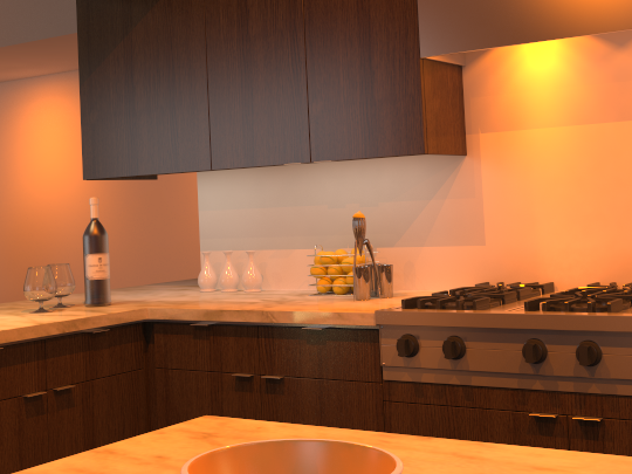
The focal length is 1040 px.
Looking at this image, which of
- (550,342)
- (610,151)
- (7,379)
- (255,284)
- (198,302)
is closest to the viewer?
(550,342)

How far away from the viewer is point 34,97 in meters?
9.81

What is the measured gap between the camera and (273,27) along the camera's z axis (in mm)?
3569

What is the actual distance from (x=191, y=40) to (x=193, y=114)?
27cm

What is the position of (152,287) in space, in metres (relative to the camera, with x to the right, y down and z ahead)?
(-0.69, 0.21, 4.41)

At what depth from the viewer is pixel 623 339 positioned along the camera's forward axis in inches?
103

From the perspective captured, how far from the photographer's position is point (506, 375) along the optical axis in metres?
2.79

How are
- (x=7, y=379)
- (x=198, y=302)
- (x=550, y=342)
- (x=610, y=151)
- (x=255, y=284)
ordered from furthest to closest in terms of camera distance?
(x=255, y=284) → (x=198, y=302) → (x=610, y=151) → (x=7, y=379) → (x=550, y=342)

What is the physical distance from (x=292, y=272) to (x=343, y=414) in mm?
964

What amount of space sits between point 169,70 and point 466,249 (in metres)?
1.28

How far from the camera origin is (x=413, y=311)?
2900 mm

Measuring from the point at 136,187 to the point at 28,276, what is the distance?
5769 millimetres

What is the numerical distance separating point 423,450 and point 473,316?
1.51 meters

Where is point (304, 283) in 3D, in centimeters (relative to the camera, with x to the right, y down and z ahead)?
(-4, 17, 392)

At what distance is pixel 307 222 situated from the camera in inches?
154

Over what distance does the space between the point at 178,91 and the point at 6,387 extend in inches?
52.2

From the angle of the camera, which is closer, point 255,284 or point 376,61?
point 376,61

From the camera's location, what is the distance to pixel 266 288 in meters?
4.02

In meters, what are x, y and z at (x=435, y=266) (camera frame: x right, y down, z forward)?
(0.41, 0.10, 3.61)

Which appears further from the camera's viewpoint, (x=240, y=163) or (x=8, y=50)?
(x=8, y=50)

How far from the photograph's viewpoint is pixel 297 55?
11.5 feet

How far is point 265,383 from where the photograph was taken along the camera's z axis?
3236 mm

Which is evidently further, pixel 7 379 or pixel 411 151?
pixel 411 151
